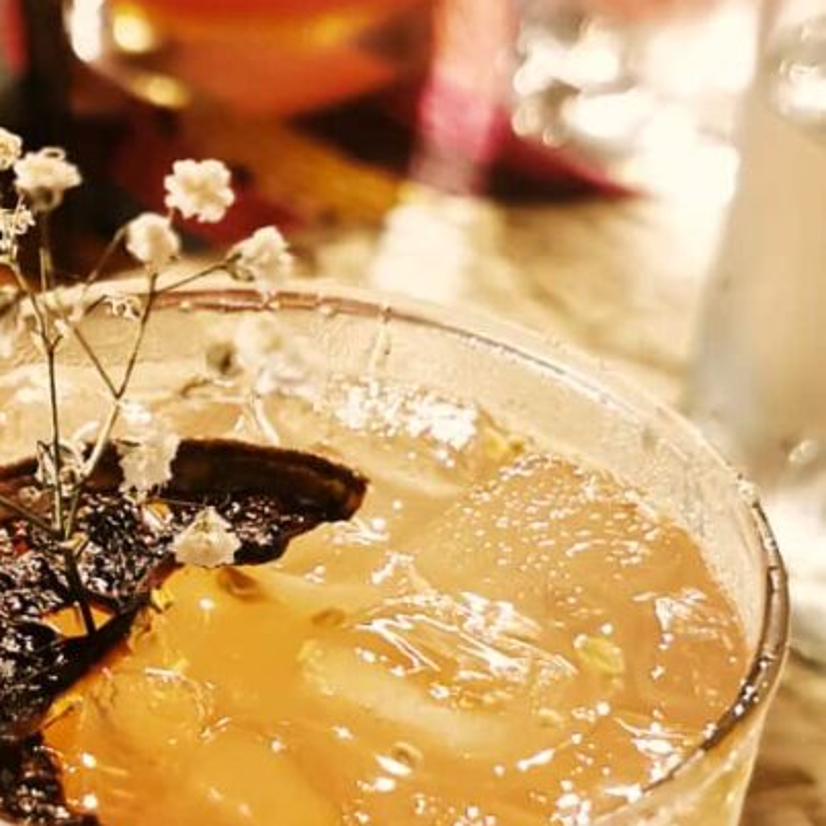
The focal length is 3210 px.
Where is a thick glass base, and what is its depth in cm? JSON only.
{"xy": [246, 54], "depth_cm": 54.5}
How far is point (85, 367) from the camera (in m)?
0.355
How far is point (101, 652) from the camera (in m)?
0.316
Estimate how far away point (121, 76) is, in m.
0.544
